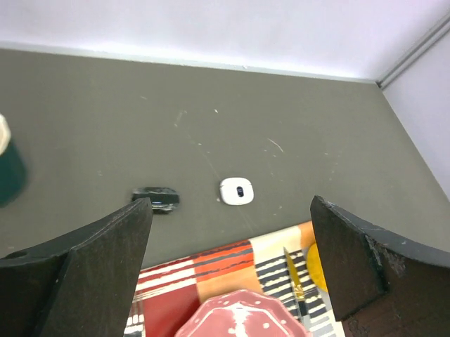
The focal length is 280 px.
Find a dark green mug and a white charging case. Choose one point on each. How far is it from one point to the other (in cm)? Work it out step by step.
Dark green mug: pixel (13, 172), depth ≈ 30.1 cm
White charging case: pixel (236, 189), depth ≈ 44.0 cm
Difference across the image ≈ 25.4 cm
Depth difference = 44.0 - 30.1 = 13.9 cm
Distance = √(difference across the image² + depth difference²) = √(25.4² + 13.9²) = 29.0 cm
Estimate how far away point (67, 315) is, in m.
0.08
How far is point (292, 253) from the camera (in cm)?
43.9
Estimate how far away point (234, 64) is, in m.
0.64
